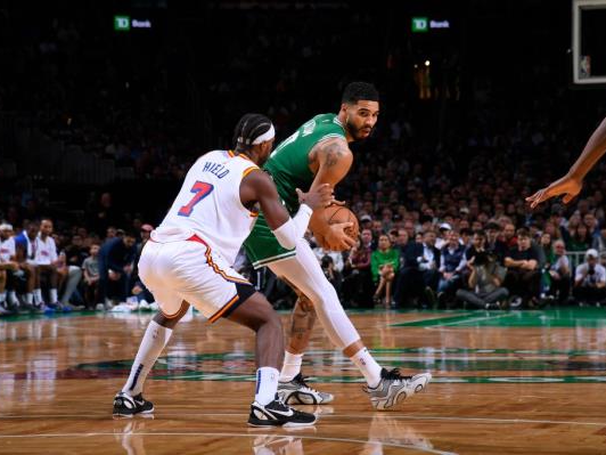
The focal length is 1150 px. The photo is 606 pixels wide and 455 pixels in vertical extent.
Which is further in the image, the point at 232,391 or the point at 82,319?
the point at 82,319

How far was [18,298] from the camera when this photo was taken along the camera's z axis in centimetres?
2223

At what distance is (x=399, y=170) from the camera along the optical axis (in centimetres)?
2804

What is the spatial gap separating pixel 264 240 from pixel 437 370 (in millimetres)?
2893

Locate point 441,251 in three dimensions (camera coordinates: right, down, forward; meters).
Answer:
(2.64, 0.46, 21.86)

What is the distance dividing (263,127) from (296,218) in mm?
628

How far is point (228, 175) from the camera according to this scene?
6.98 m

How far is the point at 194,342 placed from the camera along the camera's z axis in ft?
44.5

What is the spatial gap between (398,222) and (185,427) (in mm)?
17292

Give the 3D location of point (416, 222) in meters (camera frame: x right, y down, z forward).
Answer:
(2.34, -0.09, 23.68)

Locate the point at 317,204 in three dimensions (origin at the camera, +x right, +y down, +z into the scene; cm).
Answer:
(9, -14, 728)

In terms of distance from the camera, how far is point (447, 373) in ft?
31.9

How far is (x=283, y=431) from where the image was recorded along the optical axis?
6.55 meters

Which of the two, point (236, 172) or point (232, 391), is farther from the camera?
point (232, 391)

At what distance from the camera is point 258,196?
694 cm

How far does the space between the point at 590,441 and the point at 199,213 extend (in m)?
2.67

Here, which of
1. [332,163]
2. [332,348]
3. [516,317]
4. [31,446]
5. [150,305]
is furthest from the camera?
[150,305]

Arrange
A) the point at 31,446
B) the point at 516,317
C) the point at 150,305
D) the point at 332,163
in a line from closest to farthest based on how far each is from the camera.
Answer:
the point at 31,446 → the point at 332,163 → the point at 516,317 → the point at 150,305

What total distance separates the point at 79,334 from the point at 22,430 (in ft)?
28.3

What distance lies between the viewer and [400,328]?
51.4ft

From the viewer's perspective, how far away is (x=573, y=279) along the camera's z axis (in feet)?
71.9

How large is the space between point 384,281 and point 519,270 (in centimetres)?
279
